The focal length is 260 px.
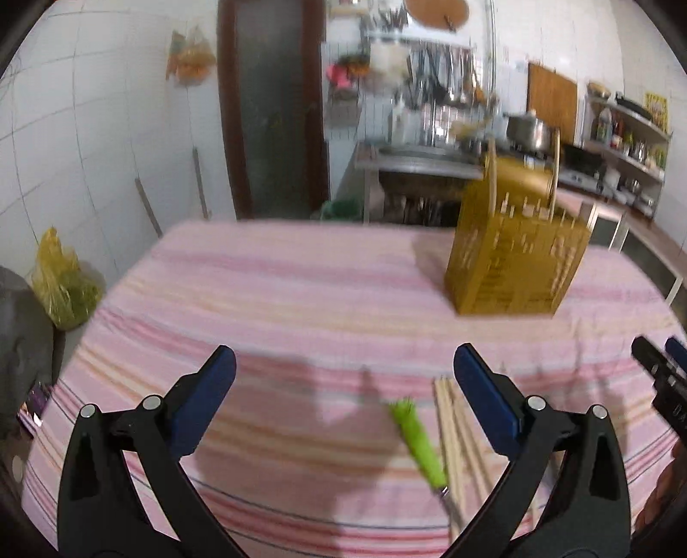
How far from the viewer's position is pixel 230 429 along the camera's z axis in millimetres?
170

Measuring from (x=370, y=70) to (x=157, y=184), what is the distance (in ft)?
4.132

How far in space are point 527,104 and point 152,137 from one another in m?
2.140

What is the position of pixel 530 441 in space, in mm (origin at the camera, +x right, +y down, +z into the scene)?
(49, 44, 45)

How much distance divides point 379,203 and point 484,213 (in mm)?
963

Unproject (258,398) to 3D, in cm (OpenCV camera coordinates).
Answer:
(-7.1, 10.4, 19.6)

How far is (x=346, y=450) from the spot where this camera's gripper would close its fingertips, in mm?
101

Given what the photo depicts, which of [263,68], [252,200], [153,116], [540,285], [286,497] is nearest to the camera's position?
[286,497]

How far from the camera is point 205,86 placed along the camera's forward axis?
3.800 feet

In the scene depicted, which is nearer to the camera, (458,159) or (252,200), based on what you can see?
(458,159)

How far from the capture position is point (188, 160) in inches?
53.89

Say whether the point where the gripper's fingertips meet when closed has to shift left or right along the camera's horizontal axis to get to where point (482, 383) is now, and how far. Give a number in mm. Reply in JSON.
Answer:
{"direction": "right", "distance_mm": 50}

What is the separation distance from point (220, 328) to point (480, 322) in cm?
28.3

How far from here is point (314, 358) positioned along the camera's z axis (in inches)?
9.15

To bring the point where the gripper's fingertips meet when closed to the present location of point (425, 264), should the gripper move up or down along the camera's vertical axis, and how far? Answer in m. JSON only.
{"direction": "up", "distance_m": 0.047}

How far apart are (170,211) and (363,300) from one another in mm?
1467

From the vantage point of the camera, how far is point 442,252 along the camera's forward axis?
0.375 m

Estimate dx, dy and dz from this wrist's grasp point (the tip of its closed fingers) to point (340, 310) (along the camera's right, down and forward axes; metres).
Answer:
(-0.003, 0.005, 0.152)

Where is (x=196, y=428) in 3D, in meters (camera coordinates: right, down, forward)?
(-0.047, 0.049, 0.064)

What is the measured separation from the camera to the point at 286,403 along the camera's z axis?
0.195 meters

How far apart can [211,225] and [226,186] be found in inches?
52.33

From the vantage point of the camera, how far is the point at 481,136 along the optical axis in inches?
47.54

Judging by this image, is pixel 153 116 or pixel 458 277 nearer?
pixel 458 277

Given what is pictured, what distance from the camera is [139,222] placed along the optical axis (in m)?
1.027

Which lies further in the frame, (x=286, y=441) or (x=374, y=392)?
(x=374, y=392)

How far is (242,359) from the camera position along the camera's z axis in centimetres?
22.7

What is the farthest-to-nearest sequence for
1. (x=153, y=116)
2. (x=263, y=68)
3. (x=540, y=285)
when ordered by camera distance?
(x=263, y=68) > (x=153, y=116) > (x=540, y=285)
